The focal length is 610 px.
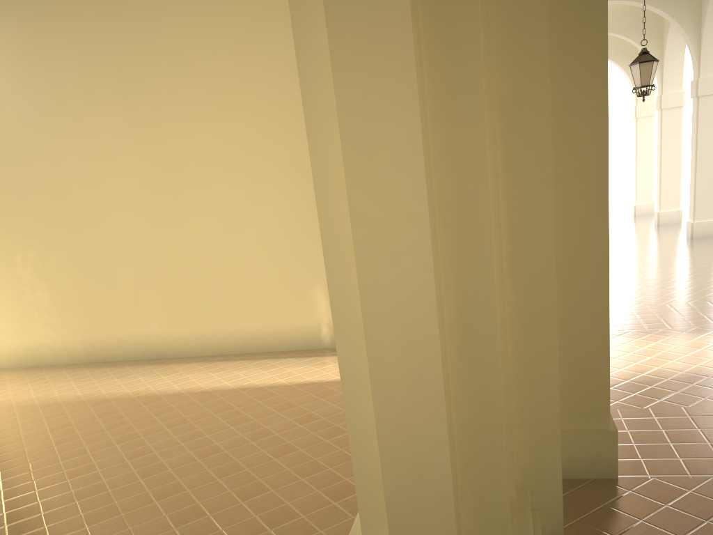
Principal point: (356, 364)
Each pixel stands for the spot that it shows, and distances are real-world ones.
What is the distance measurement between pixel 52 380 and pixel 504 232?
9.07 metres

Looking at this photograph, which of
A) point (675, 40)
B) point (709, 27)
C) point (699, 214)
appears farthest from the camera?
point (675, 40)

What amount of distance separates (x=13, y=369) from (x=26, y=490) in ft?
20.6

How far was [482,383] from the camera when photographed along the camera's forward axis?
10.4ft

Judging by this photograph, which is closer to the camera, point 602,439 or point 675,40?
point 602,439

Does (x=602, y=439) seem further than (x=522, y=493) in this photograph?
Yes

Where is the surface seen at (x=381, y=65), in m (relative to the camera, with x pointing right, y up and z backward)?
(0.10, 1.22, -2.49)

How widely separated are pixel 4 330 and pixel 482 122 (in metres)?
11.2

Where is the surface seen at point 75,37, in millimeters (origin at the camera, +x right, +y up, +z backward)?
(-4346, 5065, -9433)

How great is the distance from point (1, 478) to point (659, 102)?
20.5 metres

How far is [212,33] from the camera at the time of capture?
896cm

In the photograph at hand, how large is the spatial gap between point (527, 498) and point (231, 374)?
6.20m

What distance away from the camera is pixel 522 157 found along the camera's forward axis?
3501mm

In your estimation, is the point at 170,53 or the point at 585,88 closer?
the point at 585,88

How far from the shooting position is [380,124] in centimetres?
256

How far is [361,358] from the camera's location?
3.28 meters

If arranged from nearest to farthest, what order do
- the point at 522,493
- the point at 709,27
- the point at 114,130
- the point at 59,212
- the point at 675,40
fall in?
the point at 522,493 → the point at 114,130 → the point at 59,212 → the point at 709,27 → the point at 675,40

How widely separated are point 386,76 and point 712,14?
53.9 feet

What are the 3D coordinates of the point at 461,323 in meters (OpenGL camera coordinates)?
(0.53, 0.21, -3.10)

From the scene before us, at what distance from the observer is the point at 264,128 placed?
363 inches

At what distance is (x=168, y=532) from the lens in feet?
16.4

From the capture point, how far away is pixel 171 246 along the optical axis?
10145 millimetres

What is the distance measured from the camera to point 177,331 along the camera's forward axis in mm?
10601
